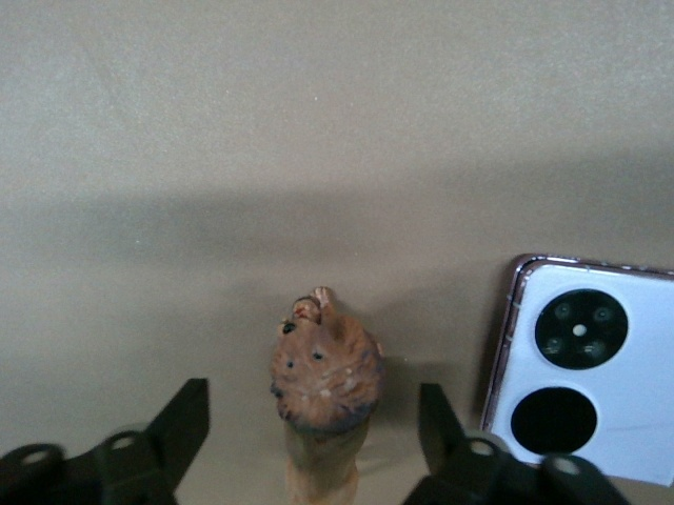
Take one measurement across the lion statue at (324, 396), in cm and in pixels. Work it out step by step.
Real size ≈ 2.9 cm
Opposite edges: (273, 396), (380, 396)
Size in the image = 380 - 273 = 107 px
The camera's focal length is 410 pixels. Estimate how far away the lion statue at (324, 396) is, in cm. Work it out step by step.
Distance from the camera = focal length × real size / size in the image = 410 × 2.9 / 107 = 11.1 cm
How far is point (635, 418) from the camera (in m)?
0.149
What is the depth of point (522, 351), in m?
0.148
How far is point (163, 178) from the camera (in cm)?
16.7
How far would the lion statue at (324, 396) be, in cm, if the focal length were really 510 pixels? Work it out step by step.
Distance from the camera = focal length × real size / size in the image = 510 × 2.9 / 107 = 13.8 cm
